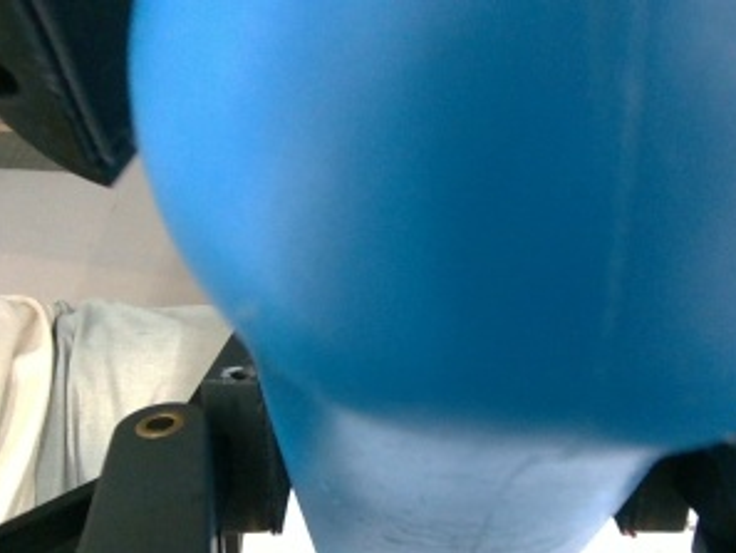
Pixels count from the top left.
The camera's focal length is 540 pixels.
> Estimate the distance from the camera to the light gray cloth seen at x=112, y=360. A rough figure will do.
45cm
